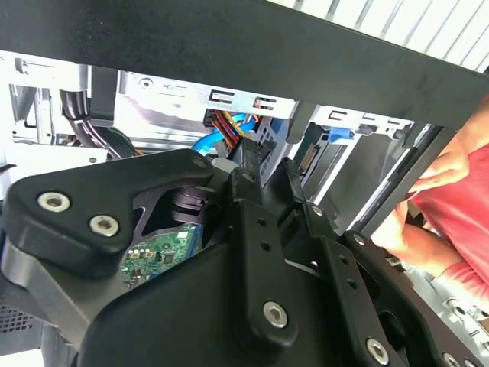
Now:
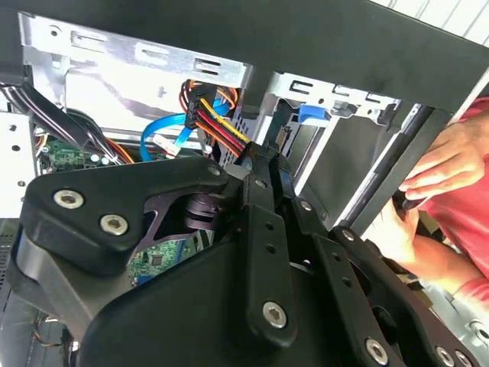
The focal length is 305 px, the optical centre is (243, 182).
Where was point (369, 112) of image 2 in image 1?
[387, 130]
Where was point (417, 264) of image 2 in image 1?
[405, 251]
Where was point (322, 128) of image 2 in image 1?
[345, 145]
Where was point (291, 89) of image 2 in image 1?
[329, 117]
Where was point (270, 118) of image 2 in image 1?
[302, 137]
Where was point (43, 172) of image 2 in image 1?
hidden
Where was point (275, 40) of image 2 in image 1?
[323, 81]
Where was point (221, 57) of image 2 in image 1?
[279, 97]
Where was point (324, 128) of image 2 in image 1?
[347, 145]
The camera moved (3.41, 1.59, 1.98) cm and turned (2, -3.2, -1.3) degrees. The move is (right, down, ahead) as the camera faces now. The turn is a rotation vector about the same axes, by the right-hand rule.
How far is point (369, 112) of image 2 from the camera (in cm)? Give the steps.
In image 1: (387, 130)
Lens distortion: small
Corrected for the turn = (387, 130) rotated by (-2, 3.2, 1.3) degrees = (409, 143)
Shift in x = 409 - 369 = 40 px
Pixels from centre = 409 - 243 = 166 px
Depth = (focal length × move right - pixels from centre × move ahead) / shift = (305 × 3.41 - 166 × 1.98) / 40 = (1040.05 - 328.68) / 40 = 711.37 / 40 = 17.8 cm
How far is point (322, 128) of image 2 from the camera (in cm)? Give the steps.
In image 1: (345, 145)
Lens distortion: small
Corrected for the turn = (345, 145) rotated by (-2, 3.2, 1.3) degrees = (365, 158)
Shift in x = 365 - 322 = 43 px
Pixels from centre = 365 - 243 = 122 px
Depth = (focal length × move right - pixels from centre × move ahead) / shift = (305 × 3.41 - 122 × 1.98) / 43 = (1040.05 - 241.56) / 43 = 798.49 / 43 = 18.6 cm
